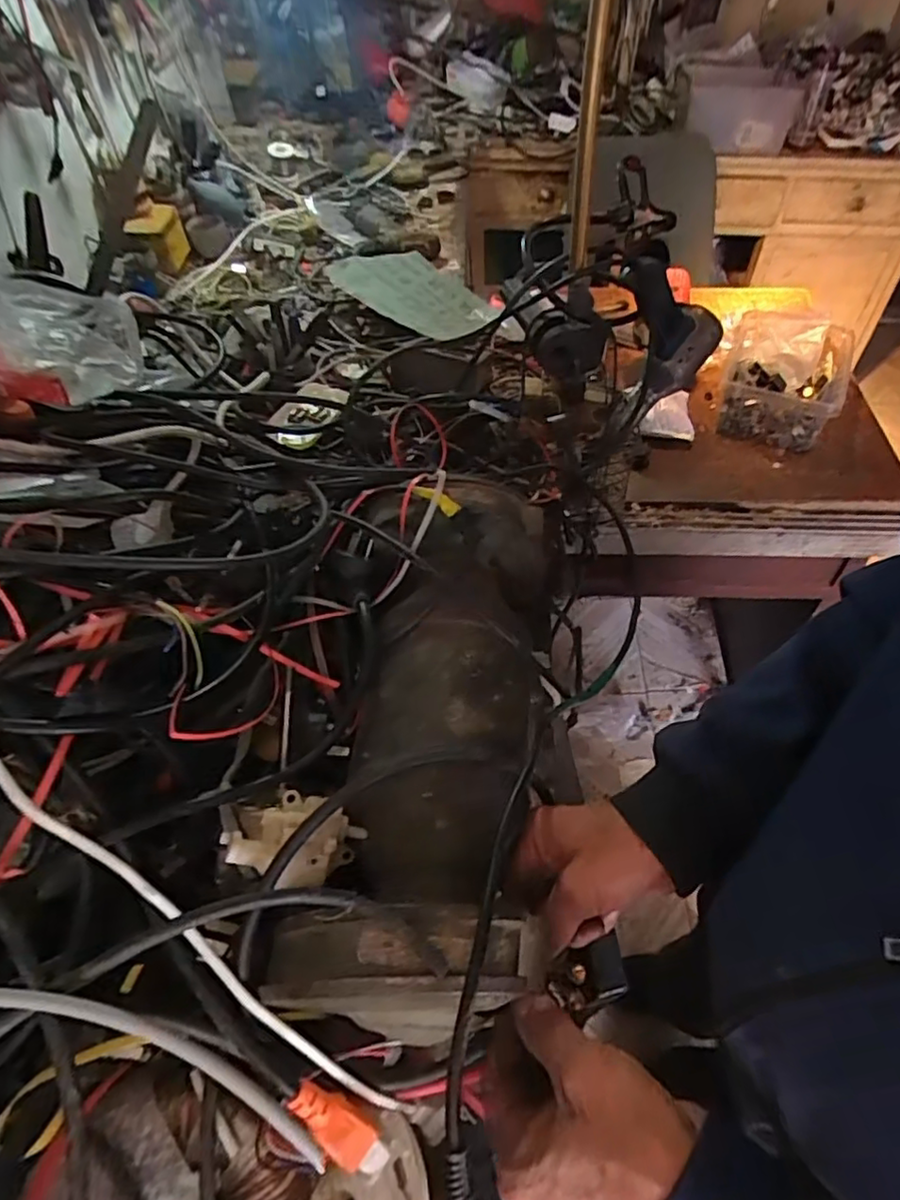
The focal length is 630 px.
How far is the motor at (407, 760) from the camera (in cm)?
43.4
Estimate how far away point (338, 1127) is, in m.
0.326
